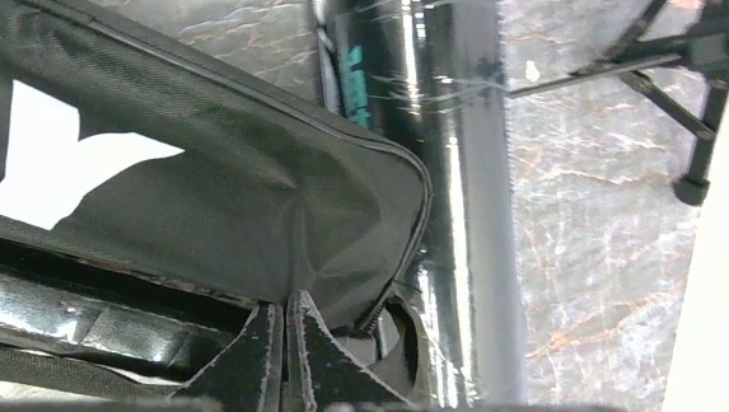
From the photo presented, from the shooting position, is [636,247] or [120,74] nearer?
[120,74]

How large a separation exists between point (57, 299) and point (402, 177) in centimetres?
11.6

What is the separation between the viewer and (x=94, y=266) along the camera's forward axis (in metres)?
0.139

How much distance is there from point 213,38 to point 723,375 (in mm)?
394

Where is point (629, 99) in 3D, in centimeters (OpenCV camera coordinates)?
(14.9, -6.0, 33.8)

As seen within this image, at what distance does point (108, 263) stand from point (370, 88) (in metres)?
0.120

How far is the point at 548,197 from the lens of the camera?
1.056 ft

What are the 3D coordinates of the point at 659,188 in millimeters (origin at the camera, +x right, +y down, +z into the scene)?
(177, -10, 358)

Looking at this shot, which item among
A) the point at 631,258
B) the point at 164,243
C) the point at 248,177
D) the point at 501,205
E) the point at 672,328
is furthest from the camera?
the point at 672,328

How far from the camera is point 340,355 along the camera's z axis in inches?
3.79

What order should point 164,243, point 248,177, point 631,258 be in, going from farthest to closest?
1. point 631,258
2. point 248,177
3. point 164,243

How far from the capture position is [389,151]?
0.645 ft

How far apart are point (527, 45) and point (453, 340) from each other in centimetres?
16.6

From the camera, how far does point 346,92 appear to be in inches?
8.81

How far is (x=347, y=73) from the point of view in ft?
0.729

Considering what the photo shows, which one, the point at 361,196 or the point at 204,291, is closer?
the point at 204,291

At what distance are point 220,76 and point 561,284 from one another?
24.2 cm

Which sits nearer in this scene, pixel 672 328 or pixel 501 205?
pixel 501 205

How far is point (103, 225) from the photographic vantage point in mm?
143

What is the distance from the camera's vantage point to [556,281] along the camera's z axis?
1.092 feet

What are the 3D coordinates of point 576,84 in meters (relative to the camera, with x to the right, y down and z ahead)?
(0.112, -0.064, 0.314)

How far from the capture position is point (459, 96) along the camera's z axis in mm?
213

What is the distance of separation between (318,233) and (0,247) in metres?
0.093
